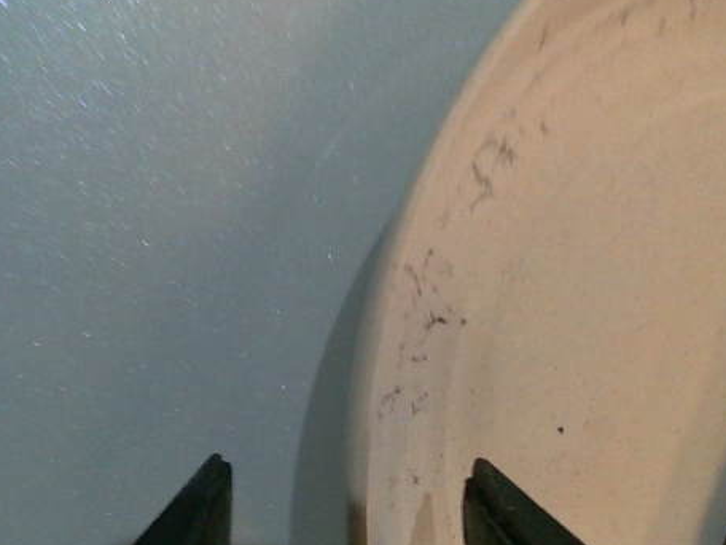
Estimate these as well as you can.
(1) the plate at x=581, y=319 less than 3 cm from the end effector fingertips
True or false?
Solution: false
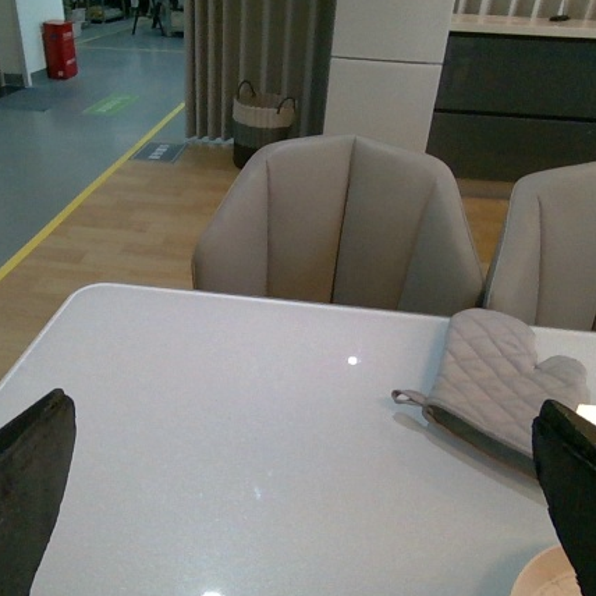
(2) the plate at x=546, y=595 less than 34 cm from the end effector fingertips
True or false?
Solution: false
